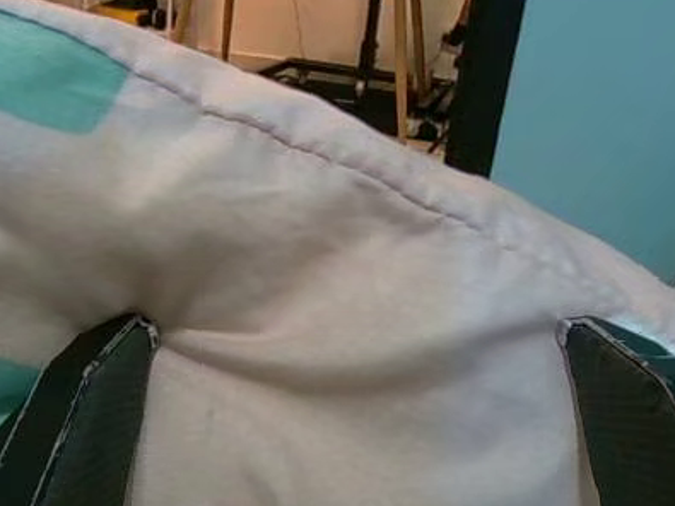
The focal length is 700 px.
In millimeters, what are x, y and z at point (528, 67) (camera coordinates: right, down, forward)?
(128, -125, 471)

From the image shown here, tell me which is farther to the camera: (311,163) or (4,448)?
(311,163)

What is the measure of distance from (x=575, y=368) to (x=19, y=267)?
0.283 ft

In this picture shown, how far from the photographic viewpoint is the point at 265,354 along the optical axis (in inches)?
4.22

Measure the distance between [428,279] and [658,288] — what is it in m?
0.050

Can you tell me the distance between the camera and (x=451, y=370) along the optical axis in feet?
0.354

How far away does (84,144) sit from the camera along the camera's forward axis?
98 mm

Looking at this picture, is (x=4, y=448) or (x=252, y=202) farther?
(x=252, y=202)

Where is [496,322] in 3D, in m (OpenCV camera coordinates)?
(0.025, 0.011, 0.111)

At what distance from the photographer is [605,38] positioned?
450 mm

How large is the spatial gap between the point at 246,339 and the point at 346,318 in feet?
0.052

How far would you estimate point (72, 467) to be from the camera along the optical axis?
3.09 inches

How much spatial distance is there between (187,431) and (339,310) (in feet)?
0.096

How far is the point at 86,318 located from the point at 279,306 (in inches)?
1.15

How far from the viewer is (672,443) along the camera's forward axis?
0.277 feet

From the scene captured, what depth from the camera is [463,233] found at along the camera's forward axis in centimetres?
11.1

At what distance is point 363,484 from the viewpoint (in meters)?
0.103

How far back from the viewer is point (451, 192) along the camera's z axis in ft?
0.369

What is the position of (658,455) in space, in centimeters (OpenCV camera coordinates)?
(4.0, 2.5, 8.7)

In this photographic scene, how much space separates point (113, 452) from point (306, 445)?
0.092 feet
